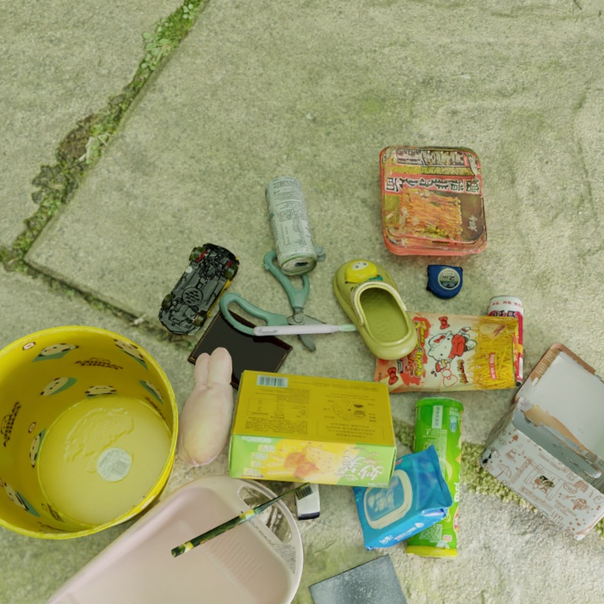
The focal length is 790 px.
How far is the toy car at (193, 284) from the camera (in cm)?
115.6
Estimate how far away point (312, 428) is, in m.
1.024
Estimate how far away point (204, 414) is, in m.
1.040
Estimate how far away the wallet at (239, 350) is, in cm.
114.7
